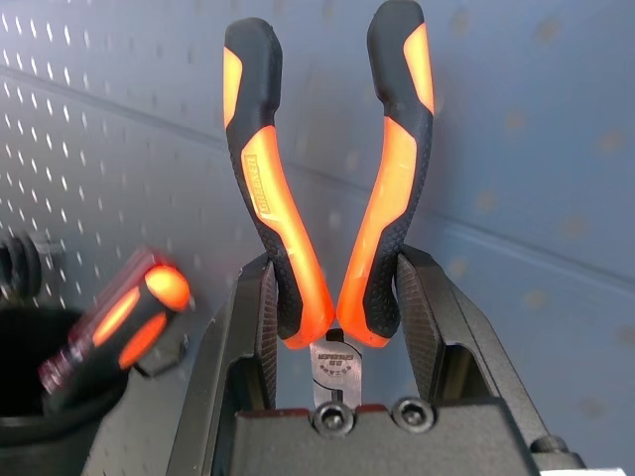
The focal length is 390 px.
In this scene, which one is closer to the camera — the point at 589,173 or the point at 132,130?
the point at 589,173

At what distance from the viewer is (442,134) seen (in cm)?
14.0

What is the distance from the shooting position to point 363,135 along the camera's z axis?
158mm

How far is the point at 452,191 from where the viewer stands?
0.141 meters

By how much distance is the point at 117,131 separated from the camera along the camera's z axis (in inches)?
9.97

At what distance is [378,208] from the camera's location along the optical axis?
103 mm

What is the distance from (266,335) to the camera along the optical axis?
3.34 inches

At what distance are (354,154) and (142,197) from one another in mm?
153

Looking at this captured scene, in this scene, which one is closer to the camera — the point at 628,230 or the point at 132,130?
the point at 628,230

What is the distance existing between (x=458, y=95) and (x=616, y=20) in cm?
4.5

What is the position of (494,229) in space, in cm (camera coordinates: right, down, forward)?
(6.4, -0.3, 13.6)

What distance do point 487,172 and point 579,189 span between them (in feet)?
0.091

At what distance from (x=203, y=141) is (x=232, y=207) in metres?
0.040

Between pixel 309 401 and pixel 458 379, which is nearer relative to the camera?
pixel 458 379

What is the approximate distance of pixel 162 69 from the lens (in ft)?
0.719

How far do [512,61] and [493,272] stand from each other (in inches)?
2.77

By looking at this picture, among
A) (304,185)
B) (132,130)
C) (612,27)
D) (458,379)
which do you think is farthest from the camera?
(132,130)

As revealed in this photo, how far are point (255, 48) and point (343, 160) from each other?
0.074 metres

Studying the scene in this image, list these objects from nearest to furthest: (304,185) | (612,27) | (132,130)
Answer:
(612,27) → (304,185) → (132,130)

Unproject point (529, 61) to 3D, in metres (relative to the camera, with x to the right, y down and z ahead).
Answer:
(0.069, -0.056, 0.122)

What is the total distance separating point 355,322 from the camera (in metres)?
0.111

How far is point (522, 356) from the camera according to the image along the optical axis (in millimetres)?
136

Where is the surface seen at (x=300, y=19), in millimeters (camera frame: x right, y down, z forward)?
(-5, -93, 165)
